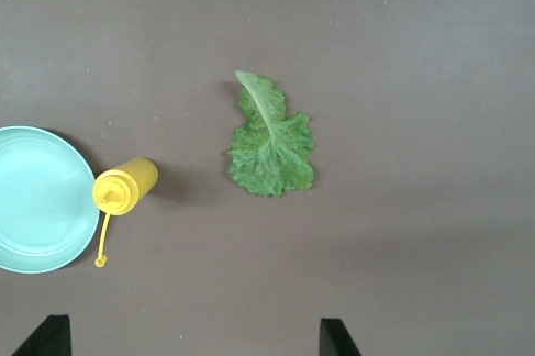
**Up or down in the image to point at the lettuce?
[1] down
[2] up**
2

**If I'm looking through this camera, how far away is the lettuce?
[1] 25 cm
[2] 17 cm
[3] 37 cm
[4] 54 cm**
4

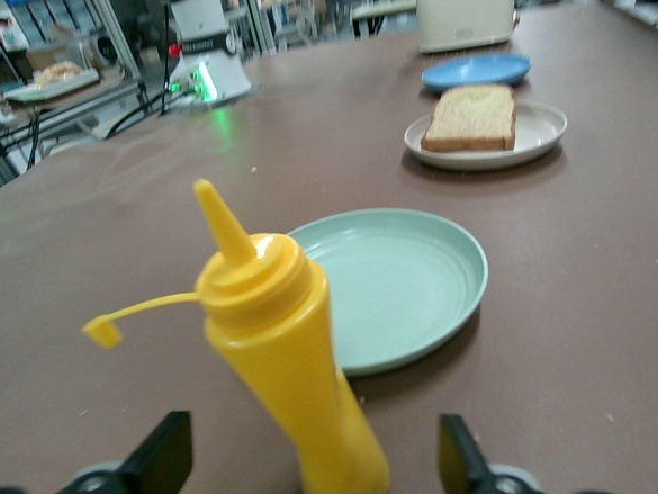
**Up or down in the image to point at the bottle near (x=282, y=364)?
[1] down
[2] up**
2

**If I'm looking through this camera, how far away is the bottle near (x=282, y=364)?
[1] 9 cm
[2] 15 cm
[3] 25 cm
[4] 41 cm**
2

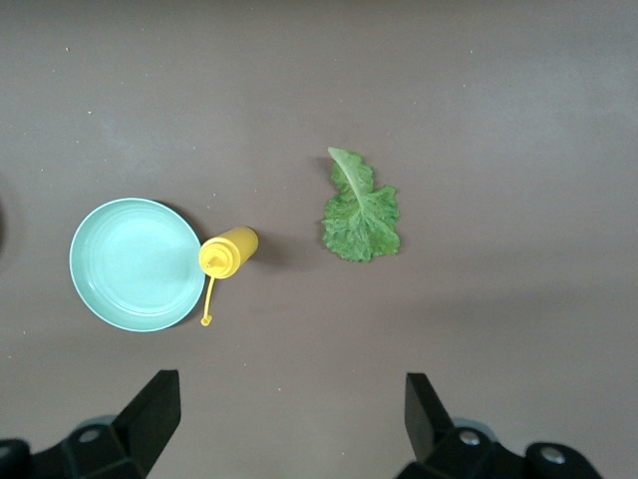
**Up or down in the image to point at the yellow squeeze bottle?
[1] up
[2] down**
1

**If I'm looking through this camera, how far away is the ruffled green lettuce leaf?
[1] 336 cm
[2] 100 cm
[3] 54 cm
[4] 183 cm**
3

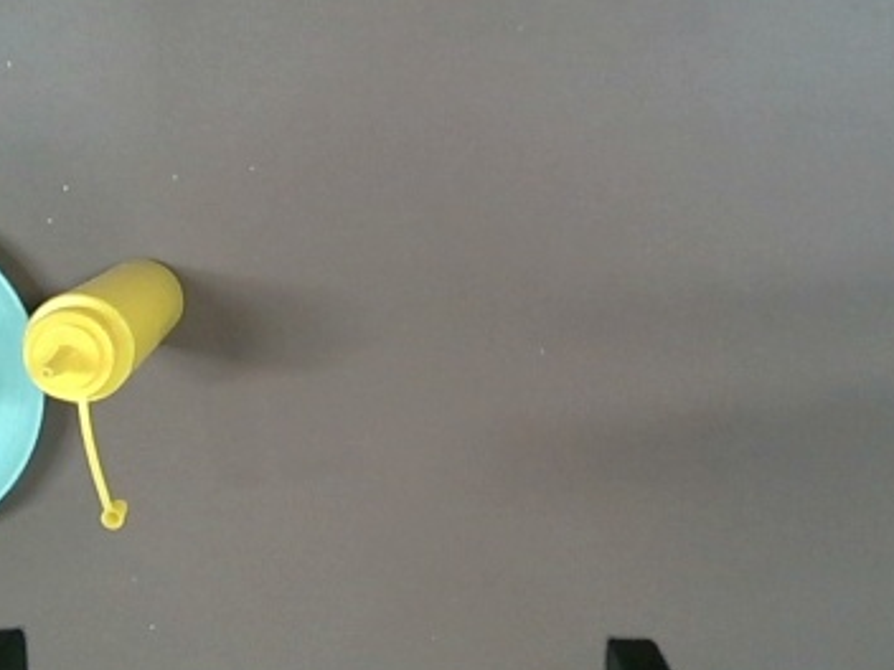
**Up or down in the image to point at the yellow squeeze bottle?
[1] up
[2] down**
1

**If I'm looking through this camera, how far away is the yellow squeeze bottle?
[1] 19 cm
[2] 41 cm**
2

